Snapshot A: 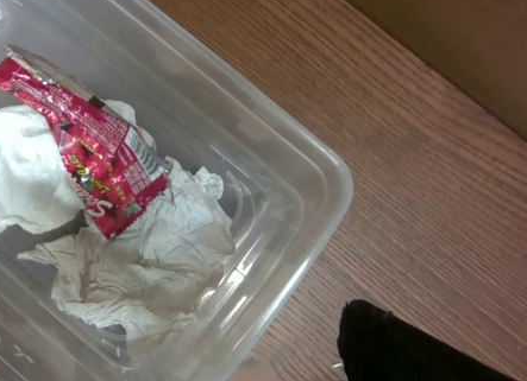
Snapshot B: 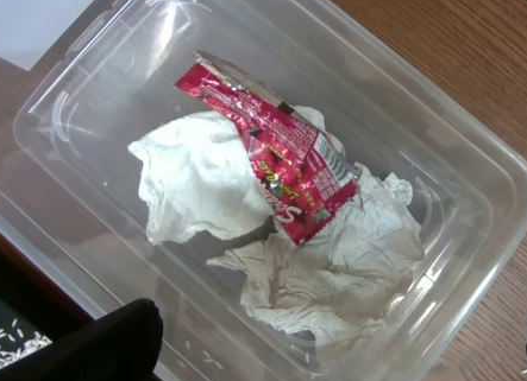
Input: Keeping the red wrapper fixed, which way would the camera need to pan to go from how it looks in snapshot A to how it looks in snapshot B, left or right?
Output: Left
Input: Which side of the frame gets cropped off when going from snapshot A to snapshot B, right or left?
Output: Right
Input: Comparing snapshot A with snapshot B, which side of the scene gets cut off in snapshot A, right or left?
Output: Left
